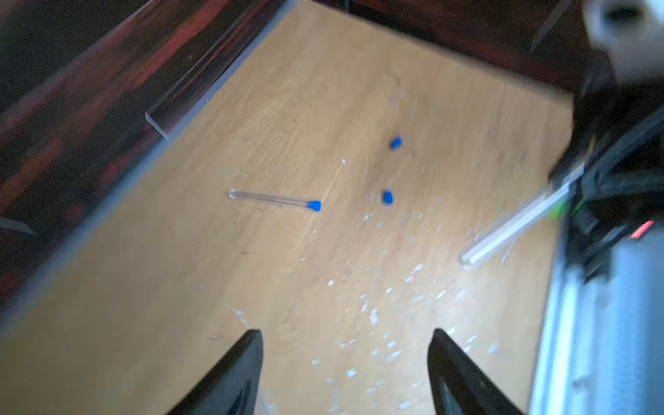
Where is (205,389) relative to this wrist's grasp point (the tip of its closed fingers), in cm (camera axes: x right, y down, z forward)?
(-3.8, -0.4, -3.0)

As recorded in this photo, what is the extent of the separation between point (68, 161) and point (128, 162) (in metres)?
0.08

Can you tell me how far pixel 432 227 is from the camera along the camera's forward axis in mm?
406

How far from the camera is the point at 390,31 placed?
0.59 metres

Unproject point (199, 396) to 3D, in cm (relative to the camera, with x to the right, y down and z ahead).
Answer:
(-3.9, 4.8, 6.3)

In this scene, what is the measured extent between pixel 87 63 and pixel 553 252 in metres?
0.75

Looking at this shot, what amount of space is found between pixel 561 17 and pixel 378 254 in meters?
0.55

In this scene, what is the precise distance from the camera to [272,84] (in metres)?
0.50

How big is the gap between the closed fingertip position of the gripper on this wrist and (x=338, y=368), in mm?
279

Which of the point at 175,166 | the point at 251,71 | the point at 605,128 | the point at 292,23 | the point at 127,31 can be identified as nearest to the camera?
the point at 605,128

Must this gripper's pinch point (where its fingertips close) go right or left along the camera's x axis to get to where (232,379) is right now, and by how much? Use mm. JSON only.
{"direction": "left", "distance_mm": 33}

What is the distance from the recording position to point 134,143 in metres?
0.40

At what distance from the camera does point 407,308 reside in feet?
1.18

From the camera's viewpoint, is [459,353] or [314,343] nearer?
[459,353]

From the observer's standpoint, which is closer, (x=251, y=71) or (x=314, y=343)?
(x=314, y=343)

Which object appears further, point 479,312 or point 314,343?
point 479,312

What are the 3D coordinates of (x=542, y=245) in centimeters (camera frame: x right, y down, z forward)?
(35.2, 5.8, 40.5)

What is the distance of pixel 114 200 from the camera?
0.39 metres

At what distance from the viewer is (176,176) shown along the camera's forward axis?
413 mm

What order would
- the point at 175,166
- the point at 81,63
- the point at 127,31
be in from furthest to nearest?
the point at 175,166
the point at 127,31
the point at 81,63

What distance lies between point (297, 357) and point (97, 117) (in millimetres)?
437

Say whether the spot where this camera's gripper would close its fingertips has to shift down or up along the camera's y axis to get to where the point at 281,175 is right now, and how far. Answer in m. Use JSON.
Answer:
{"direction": "up", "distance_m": 0.110}

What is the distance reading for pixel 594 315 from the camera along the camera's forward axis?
0.36 metres

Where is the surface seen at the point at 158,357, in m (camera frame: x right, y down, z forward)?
(-0.250, 0.190, 0.319)

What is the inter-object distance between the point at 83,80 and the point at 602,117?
572 mm

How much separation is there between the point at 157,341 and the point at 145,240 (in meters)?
0.15

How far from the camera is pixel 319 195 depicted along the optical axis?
415 millimetres
